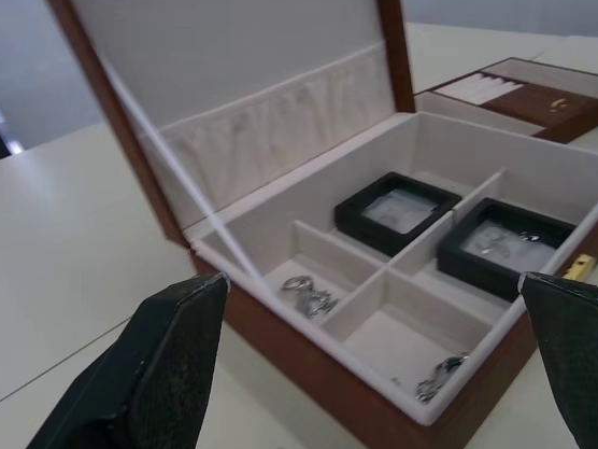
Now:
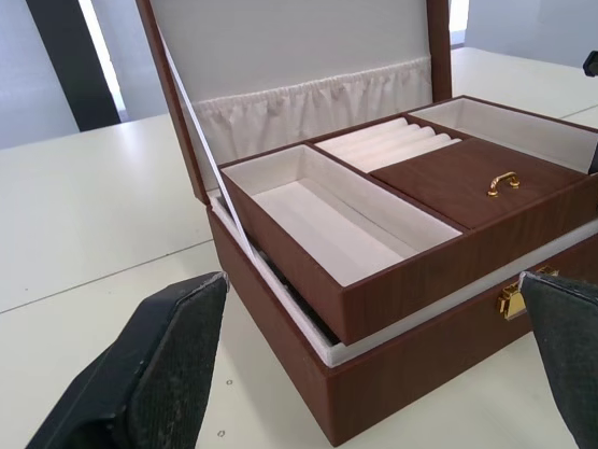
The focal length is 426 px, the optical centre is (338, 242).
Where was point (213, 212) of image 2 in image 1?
[199, 257]
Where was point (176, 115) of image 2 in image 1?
[132, 148]
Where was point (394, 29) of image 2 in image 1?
[347, 16]
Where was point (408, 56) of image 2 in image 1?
[364, 43]
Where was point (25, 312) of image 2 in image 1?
out of view
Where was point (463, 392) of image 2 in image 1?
[524, 397]
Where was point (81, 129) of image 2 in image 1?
out of view
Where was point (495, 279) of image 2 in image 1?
hidden
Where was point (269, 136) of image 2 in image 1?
[239, 155]
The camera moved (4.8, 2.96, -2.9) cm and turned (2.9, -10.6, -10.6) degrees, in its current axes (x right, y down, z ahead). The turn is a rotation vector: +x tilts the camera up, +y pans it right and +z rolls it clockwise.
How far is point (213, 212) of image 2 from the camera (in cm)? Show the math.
Match in image 1: (199, 257)
Lens distortion: small
With the camera's turn undone = (199, 257) rotated by (-2.9, 10.6, 10.6) degrees = (279, 260)
Parallax in x = 279 - 213 = 66 px
Pixels from centre = 279 - 338 = -59 px
Depth = (focal length * move right - pixels from centre * move ahead) / parallax = (426 * 4.8 - (-59) * (-2.9)) / 66 = (2044.8 - 171.1) / 66 = 1873.7 / 66 = 28.4 cm
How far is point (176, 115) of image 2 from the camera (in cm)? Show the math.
Match in image 1: (132, 148)
Lens distortion: small
With the camera's turn undone = (132, 148) rotated by (-2.9, 10.6, 10.6) degrees = (240, 149)
Parallax in x = 240 - 176 = 64 px
Pixels from centre = 240 - 338 = -98 px
Depth = (focal length * move right - pixels from centre * move ahead) / parallax = (426 * 4.8 - (-98) * (-2.9)) / 64 = (2044.8 - 284.2) / 64 = 1760.6 / 64 = 27.5 cm
